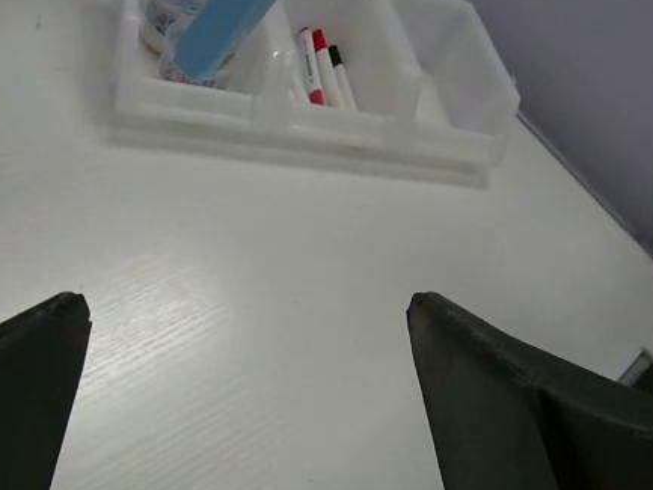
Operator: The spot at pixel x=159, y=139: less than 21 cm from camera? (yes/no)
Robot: no
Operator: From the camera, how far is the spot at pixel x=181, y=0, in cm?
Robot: approximately 47.0 cm
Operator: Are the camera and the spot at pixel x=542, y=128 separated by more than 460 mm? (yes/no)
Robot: yes
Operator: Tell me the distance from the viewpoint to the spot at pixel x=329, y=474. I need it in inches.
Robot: approximately 14.3 in
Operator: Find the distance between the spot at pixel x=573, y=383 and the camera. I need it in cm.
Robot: approximately 9.0 cm
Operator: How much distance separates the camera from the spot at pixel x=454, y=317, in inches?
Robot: approximately 4.8 in
